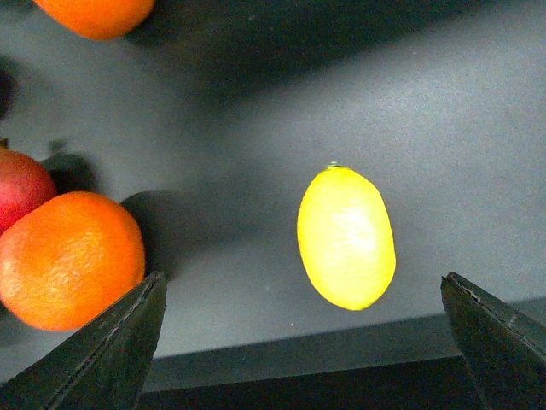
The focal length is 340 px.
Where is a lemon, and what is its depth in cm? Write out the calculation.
Pixel: (347, 237)
Edges: (299, 248), (390, 225)
Apparent size = √((390 − 299)² + (248 − 225)²) = 94 px
True size ≈ 5.1 cm
Distance from the camera = focal length × true size ÷ apparent size = 340 × 5.1 ÷ 94 = 18.4 cm
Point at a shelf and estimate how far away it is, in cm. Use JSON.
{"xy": [478, 102], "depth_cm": 20.1}
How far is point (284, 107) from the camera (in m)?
0.233
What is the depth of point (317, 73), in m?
0.226
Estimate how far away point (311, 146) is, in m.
0.229
